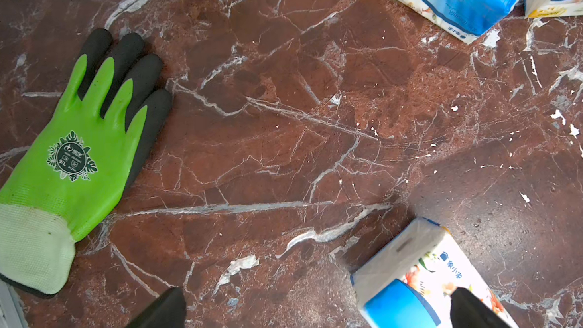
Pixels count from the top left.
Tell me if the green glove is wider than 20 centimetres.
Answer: No.
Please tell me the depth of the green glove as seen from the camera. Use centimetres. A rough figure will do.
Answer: Around 25 centimetres.
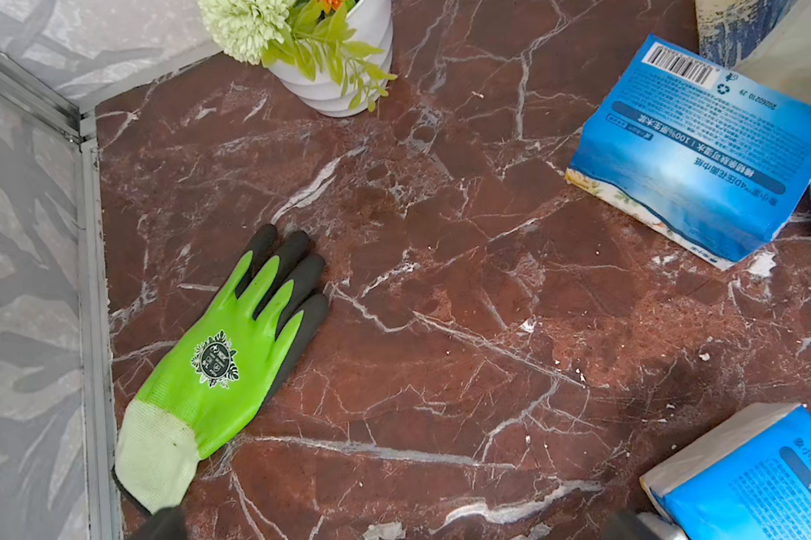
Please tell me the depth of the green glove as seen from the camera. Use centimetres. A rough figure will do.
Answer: Around 37 centimetres.
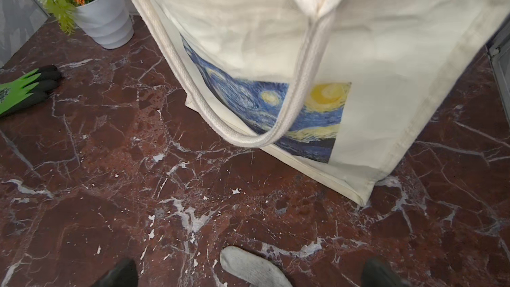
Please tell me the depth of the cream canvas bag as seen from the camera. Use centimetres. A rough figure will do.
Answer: Around 16 centimetres.
